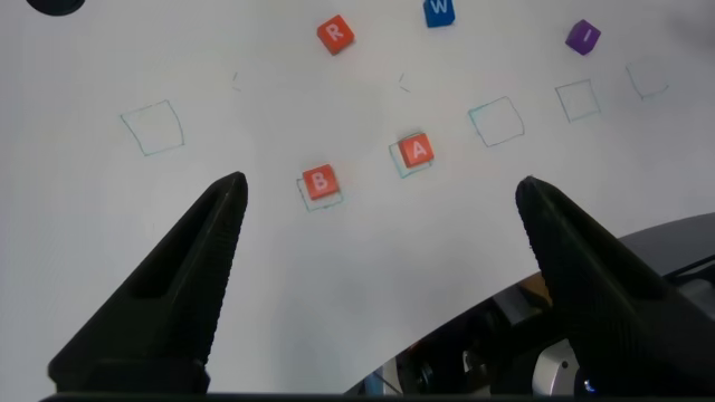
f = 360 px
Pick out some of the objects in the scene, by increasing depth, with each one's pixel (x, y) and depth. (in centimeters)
1. orange letter cube: [320, 182], 37.7 cm
2. orange letter cube: [334, 34], 38.9 cm
3. orange letter cube: [416, 150], 39.6 cm
4. purple letter cube: [582, 38], 43.9 cm

